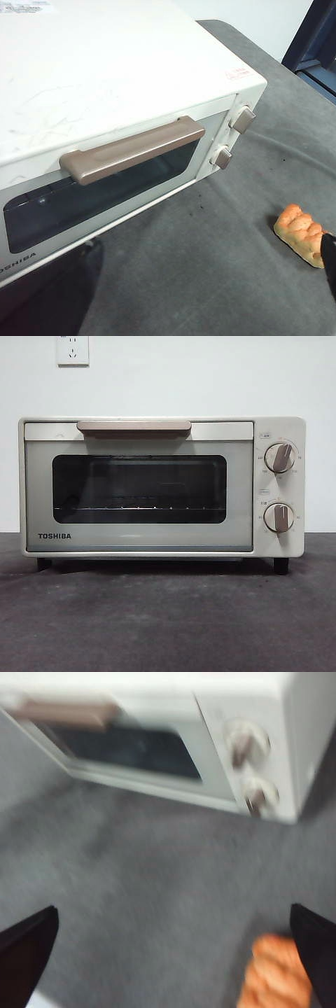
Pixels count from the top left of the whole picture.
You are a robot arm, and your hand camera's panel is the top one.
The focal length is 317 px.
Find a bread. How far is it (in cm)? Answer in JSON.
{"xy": [302, 233], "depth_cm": 48.2}
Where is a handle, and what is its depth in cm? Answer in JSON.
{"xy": [132, 148], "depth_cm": 26.4}
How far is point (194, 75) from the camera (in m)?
0.354
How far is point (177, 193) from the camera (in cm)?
50.1
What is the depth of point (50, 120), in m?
0.237
